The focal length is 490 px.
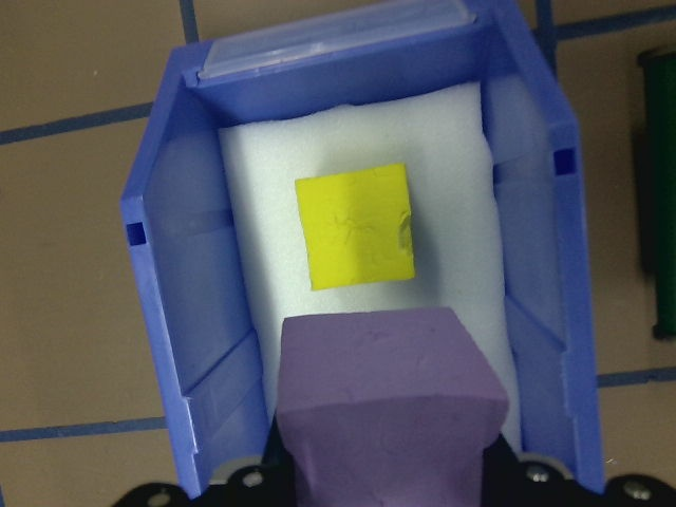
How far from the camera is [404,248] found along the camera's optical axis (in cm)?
26.1

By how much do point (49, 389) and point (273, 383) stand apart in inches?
7.91

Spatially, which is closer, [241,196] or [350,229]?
[350,229]

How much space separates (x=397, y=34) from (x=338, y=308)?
0.571ft

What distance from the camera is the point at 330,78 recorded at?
11.36 inches

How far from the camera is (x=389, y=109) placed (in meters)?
0.310

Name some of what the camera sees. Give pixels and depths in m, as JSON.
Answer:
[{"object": "purple block", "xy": [391, 412], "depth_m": 0.115}]

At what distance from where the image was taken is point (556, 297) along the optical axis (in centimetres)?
22.1

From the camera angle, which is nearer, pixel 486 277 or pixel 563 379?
pixel 563 379

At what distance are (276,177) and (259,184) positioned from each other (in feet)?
0.040

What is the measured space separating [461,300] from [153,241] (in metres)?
0.194

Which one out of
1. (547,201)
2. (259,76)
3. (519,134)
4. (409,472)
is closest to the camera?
(409,472)

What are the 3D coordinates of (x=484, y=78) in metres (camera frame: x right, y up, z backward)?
(0.085, 0.105, -0.293)

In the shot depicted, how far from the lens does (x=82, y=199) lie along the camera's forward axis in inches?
14.69

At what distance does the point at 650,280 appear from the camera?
0.334 m

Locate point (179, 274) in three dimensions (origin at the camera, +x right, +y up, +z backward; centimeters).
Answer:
(-8.4, -1.0, -25.2)

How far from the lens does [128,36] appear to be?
1.152 feet

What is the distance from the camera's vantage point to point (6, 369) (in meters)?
0.401
